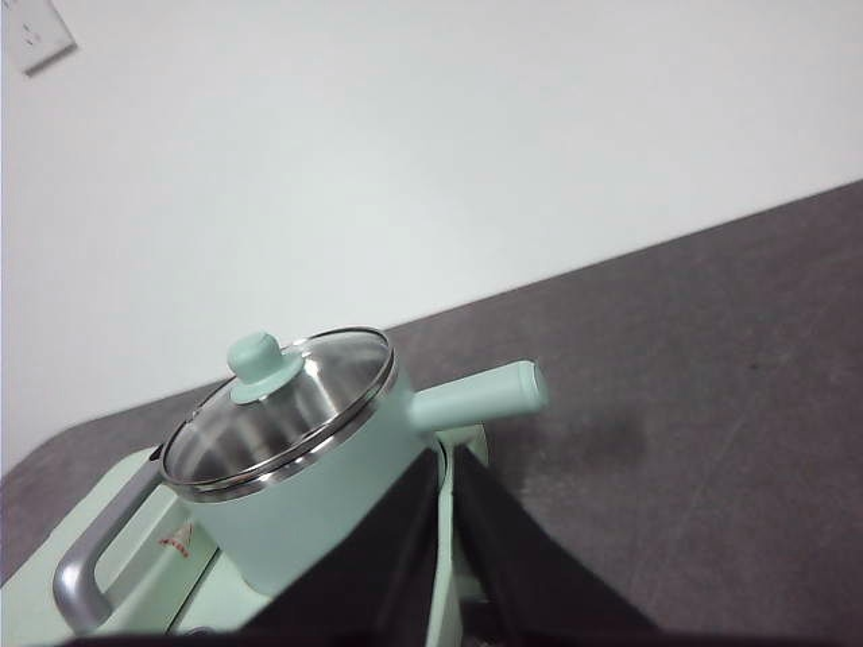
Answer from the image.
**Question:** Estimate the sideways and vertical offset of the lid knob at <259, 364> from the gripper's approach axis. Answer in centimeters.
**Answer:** left: 11.0cm; down: 8.4cm

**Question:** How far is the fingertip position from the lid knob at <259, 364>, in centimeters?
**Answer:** approx 26.5cm

